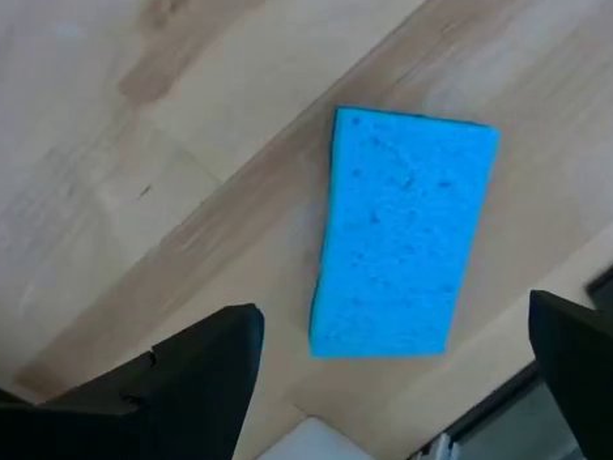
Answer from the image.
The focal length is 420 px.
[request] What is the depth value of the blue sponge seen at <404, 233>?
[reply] 16.6 cm
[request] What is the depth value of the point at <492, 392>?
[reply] 23.0 cm
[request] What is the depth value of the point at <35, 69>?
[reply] 14.4 cm
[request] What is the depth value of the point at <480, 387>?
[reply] 22.7 cm
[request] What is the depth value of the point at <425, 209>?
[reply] 16.4 cm
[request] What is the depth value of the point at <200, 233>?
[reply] 17.2 cm
